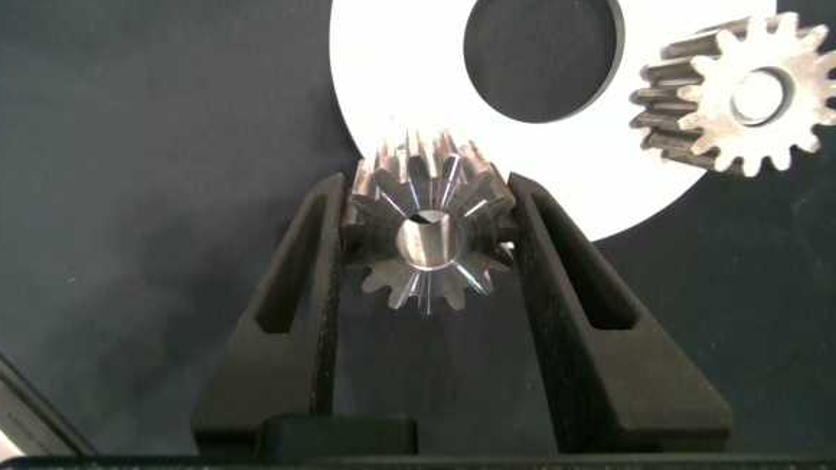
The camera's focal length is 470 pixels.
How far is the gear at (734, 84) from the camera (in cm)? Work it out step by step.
Real span ≈ 3.9 cm
Endpoints: (734, 22), (734, 170)
Span in pixels = 170 - 22 = 148 px
Distance = focal length * real span / span in pixels = 470 * 3.9 / 148 = 12.4 cm
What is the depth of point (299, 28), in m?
0.160
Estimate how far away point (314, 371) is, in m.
0.071
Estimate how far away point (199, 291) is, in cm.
18.8
